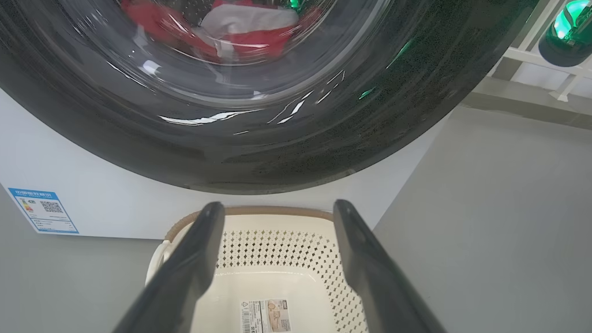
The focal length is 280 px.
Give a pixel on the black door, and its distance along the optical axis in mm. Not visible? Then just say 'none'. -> (197, 152), 326 mm
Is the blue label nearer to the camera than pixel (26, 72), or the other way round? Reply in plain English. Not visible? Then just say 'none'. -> Looks like pixel (26, 72).
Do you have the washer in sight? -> yep
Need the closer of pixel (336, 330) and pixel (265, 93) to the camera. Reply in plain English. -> Closer: pixel (265, 93)
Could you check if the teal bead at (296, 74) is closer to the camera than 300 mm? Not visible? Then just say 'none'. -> none
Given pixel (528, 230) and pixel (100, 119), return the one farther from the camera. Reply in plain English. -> Farther: pixel (528, 230)
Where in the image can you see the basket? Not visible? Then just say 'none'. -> (278, 245)
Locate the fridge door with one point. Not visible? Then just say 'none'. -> none
